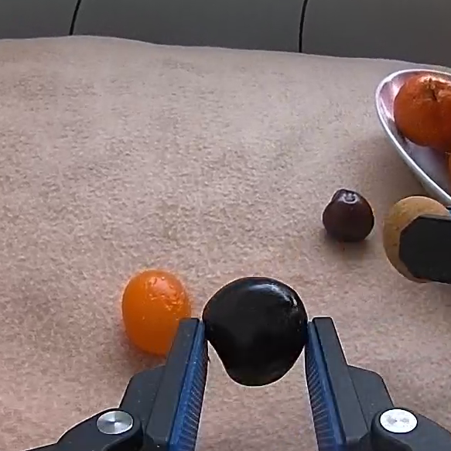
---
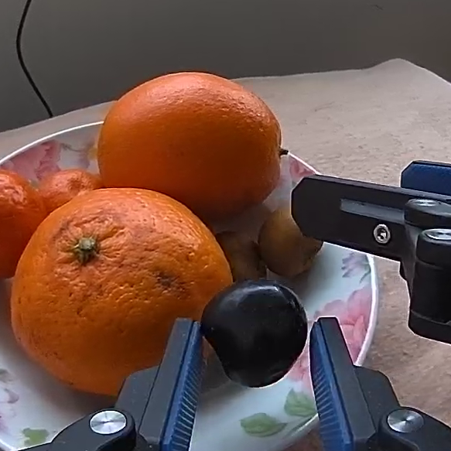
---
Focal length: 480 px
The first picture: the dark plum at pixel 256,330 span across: 1 inch
